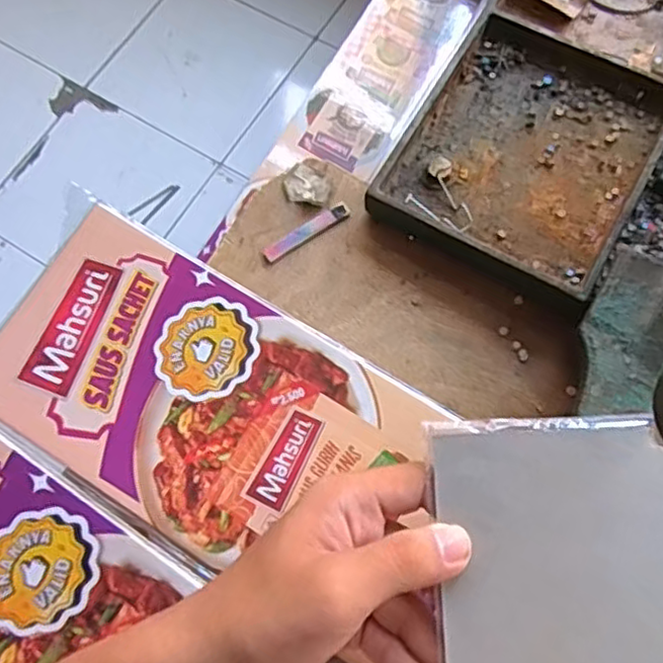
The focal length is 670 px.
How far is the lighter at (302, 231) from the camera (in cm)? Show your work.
Edges: (263, 258), (347, 206)
True span ≈ 5.8 cm
Span in pixels = √((347 - 263)² + (258 - 206)²) = 99 px
Distance from the camera = focal length × true span / span in pixels = 670 × 5.8 / 99 = 39.3 cm
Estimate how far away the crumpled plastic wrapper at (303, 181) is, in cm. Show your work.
Edges: (282, 185), (331, 184)
True span ≈ 2.9 cm
Span in pixels = √((331 - 282)² + (185 - 184)²) = 49 px
Distance from the camera = focal length × true span / span in pixels = 670 × 2.9 / 49 = 39.7 cm
